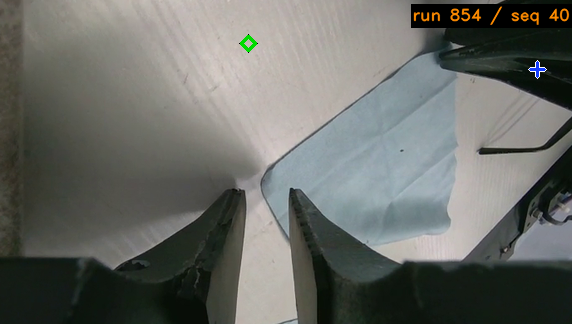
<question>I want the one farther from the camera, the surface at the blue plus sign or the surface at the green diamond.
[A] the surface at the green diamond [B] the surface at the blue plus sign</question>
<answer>[B]</answer>
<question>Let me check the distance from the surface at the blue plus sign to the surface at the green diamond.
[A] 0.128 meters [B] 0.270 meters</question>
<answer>[A]</answer>
